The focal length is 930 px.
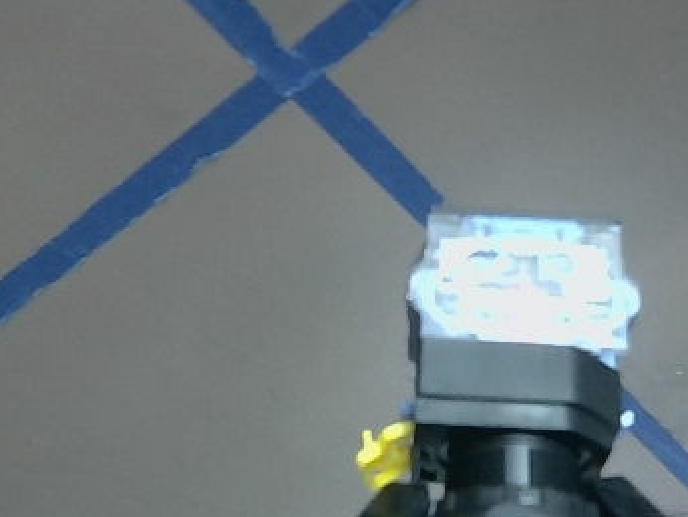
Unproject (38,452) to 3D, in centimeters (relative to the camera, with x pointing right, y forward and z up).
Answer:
(-9.2, 29.2, -5.9)

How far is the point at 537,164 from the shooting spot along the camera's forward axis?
24.0cm

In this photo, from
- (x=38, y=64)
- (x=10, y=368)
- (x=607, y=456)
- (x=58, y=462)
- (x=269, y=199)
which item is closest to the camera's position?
(x=607, y=456)

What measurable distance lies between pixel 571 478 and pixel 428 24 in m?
0.116

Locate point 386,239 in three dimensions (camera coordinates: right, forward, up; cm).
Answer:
(1.2, 25.1, 0.5)

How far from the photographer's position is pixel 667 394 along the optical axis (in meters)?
0.307

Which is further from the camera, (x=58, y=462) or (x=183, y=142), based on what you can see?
(x=58, y=462)

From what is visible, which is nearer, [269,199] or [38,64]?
[38,64]

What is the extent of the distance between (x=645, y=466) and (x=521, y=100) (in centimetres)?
17.1

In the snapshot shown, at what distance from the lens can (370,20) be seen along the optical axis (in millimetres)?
210

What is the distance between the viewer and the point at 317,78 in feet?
0.717

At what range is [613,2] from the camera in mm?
212

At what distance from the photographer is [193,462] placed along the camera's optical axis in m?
0.303

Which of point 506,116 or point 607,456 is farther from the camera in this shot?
point 506,116

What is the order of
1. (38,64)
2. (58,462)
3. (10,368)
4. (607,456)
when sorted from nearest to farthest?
(607,456) → (38,64) → (10,368) → (58,462)

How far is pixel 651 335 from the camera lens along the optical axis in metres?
0.287

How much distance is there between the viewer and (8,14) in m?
0.203

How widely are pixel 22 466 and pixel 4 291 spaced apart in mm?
72

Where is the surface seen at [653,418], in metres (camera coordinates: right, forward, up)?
(0.108, 0.315, -0.056)

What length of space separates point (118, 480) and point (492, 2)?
19.2 cm

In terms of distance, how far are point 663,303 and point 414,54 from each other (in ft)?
0.391

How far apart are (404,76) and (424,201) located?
0.037 metres

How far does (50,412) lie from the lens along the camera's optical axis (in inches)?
11.07
